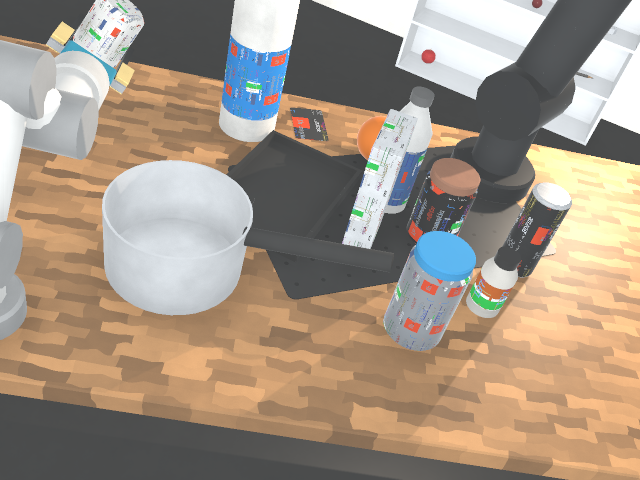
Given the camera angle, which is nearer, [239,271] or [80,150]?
[80,150]

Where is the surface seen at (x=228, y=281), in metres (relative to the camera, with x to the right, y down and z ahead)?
(-0.107, 0.048, 0.837)

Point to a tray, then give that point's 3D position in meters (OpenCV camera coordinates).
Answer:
(292, 186), at (-0.040, -0.077, 1.035)

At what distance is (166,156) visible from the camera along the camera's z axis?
1.032 metres

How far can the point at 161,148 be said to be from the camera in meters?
1.043

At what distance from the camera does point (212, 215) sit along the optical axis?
3.032ft

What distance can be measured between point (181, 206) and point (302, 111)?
347mm

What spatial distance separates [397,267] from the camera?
961 millimetres

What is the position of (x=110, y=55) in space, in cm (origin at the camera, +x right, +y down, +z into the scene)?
(-28.0, -24.7, 95.9)

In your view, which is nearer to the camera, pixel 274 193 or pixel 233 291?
pixel 233 291

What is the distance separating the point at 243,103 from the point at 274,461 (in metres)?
0.933

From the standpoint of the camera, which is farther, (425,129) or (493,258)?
(425,129)

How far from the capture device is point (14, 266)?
730 millimetres

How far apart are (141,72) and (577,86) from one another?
85.58 inches

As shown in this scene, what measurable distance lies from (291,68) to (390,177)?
7.240 feet

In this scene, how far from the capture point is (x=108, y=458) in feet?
5.179

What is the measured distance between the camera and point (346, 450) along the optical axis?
171.5 centimetres

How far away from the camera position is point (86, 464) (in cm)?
155.9
